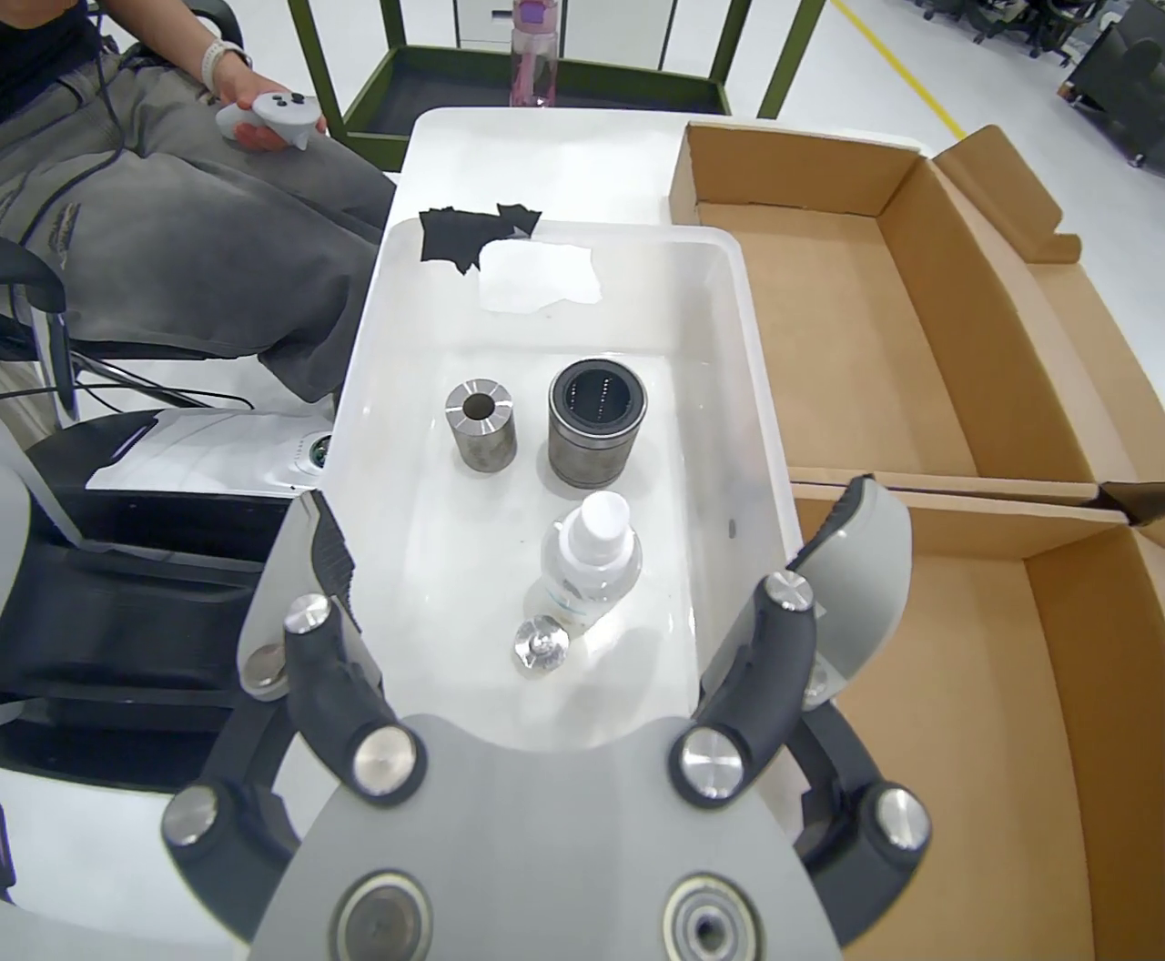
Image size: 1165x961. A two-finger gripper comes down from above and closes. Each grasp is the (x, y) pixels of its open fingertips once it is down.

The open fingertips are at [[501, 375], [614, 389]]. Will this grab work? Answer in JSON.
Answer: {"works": false, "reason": "finger_hits_object"}

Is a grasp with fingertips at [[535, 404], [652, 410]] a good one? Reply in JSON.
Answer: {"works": true}

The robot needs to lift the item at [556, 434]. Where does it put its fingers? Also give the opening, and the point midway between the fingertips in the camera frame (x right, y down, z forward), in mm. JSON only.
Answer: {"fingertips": [[531, 415], [656, 435]], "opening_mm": 73, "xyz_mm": [14, -23, 251]}

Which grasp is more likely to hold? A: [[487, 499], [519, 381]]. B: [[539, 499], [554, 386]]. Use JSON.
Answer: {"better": "A", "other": "misses"}

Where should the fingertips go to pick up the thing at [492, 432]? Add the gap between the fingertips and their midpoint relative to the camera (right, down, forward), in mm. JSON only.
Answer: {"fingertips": [[493, 492], [509, 382]], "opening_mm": 78, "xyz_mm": [-41, -19, 272]}

